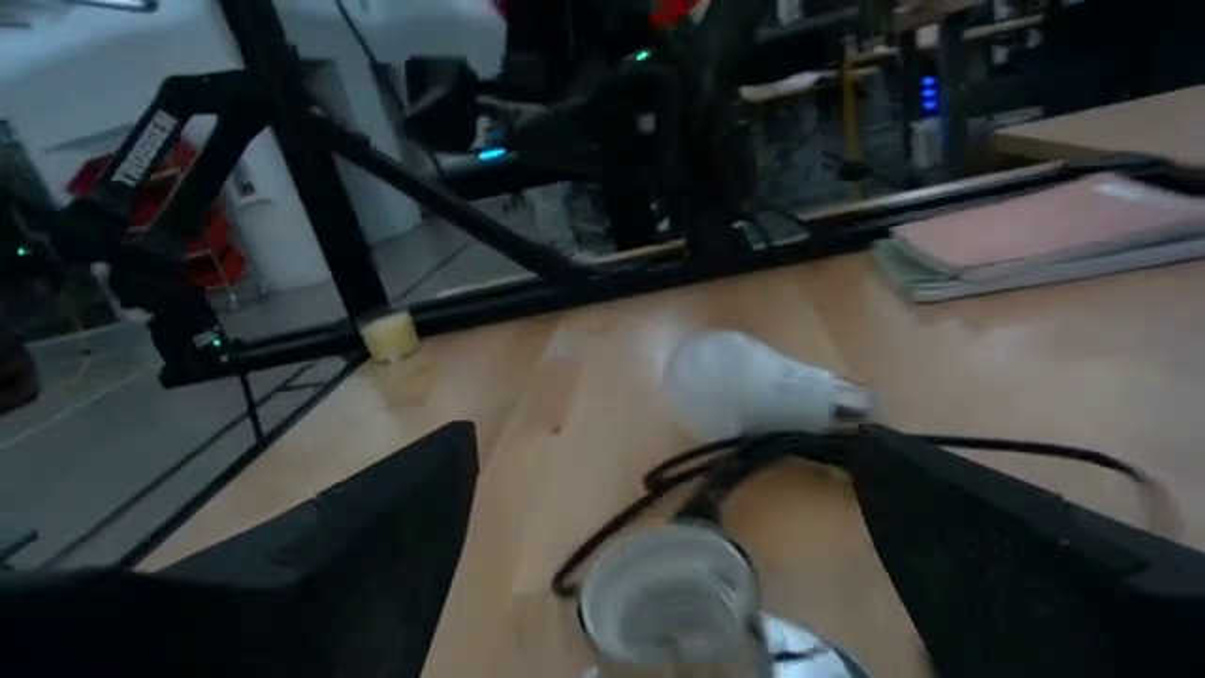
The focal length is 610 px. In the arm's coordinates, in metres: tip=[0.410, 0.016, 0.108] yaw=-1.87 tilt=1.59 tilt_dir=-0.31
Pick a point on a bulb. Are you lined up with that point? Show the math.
Bulb: pixel (742, 388)
Going straight down, the gripper lands at: (710, 659)
Error right in the picture ≈ 0.041 m
Error up in the picture ≈ 0.172 m
Picture right, in the arm's axes = (cos(yaw), sin(yaw)) = (cos(-1.87), sin(-1.87)) = (-0.295, -0.956)
Picture up, in the arm's axes = (-sin(yaw), cos(yaw)) = (0.956, -0.295)
Move = error right × picture right + error up × picture up = 0.041 × (-0.295, -0.956) + 0.172 × (0.956, -0.295) = (0.152, -0.090) m
Goal = tip + move = (0.410, 0.016) + (0.152, -0.090) = (0.562, -0.074) m
Distance to move = √(0.152² + (-0.090)²) = 0.177 m
Lined up (within 0.02 m)? 0.177 ≥ 0.02, so no
